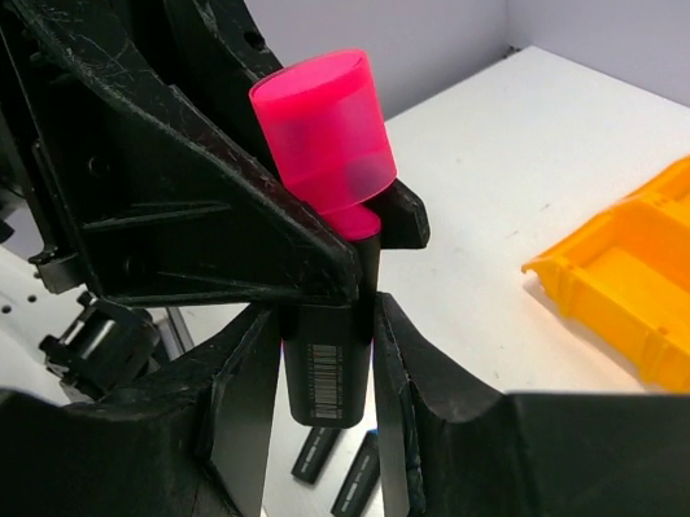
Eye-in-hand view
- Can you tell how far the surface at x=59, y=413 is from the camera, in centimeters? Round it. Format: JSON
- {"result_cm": 4}
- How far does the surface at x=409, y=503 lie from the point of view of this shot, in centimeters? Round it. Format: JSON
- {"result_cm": 6}
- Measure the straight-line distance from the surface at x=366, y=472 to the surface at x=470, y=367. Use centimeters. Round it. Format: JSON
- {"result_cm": 14}
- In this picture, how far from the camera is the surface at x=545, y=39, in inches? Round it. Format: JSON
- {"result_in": 32}
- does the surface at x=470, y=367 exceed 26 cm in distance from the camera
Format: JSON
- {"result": true}
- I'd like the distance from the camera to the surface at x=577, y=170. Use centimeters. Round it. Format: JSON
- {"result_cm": 63}
